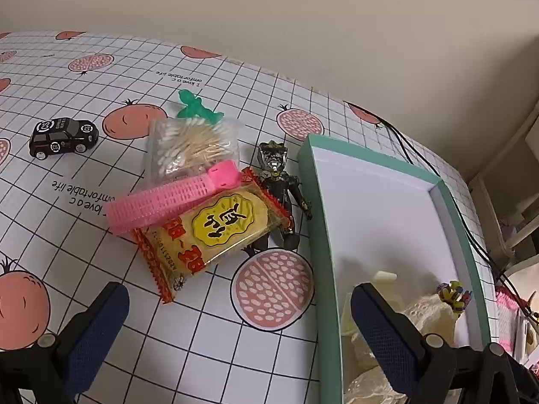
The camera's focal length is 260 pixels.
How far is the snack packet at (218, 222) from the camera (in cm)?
17.8
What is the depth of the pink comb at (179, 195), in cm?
19.0
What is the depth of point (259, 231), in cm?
17.3
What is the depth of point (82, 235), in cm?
17.5
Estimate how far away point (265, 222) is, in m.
0.17
